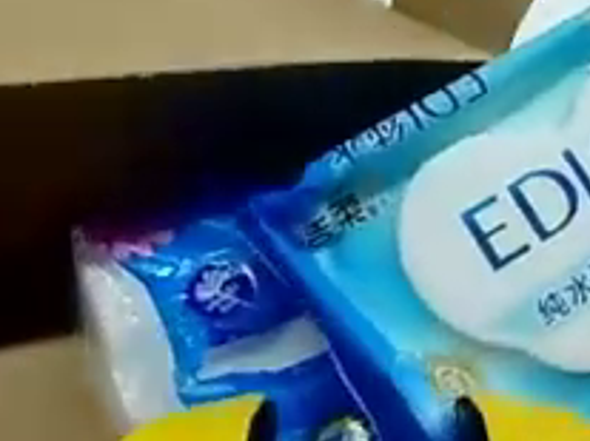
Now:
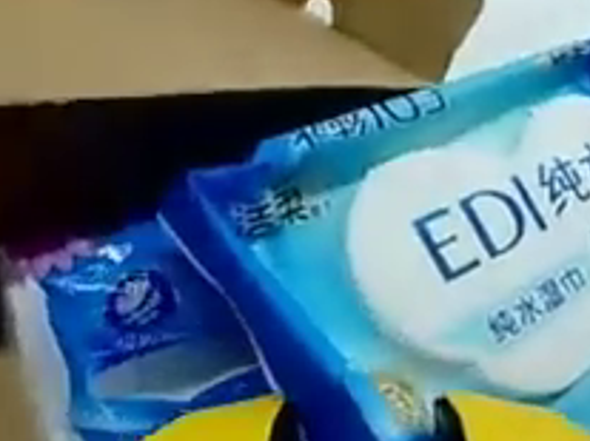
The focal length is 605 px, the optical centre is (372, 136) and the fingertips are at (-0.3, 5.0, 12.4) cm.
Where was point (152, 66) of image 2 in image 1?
[215, 45]
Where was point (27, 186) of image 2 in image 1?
[95, 167]
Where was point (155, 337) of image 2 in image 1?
[235, 325]
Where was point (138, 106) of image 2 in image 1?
[204, 81]
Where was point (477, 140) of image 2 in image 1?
[531, 115]
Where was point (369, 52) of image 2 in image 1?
[432, 30]
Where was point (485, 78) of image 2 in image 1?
[547, 39]
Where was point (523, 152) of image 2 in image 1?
[576, 121]
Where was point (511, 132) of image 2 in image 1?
[566, 99]
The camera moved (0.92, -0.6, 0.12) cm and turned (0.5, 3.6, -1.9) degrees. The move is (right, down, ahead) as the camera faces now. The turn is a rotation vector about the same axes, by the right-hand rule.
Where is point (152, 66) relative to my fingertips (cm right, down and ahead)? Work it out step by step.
Match in image 1: (215, 45)
Lens distortion: too large to triangulate
Estimated depth ≈ 15.3 cm
Right of the camera ≈ -5.9 cm
Down from the camera ≈ -1.9 cm
Offset = (right, down, depth) - fingertips = (-5.9, -1.9, 15.3) - (-0.3, 5.0, 12.4) = (-5.6, -6.9, 2.9) cm
Would closing now pinch that exact spot? no
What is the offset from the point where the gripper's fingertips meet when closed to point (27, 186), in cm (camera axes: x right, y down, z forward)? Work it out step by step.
Match in image 1: (95, 167)
Lens distortion: too large to triangulate
Estimated depth ≈ 13.6 cm
Right of the camera ≈ -8.8 cm
Down from the camera ≈ 1.3 cm
Offset = (right, down, depth) - fingertips = (-8.8, 1.3, 13.6) - (-0.3, 5.0, 12.4) = (-8.5, -3.7, 1.2) cm
Would closing now pinch that exact spot? no
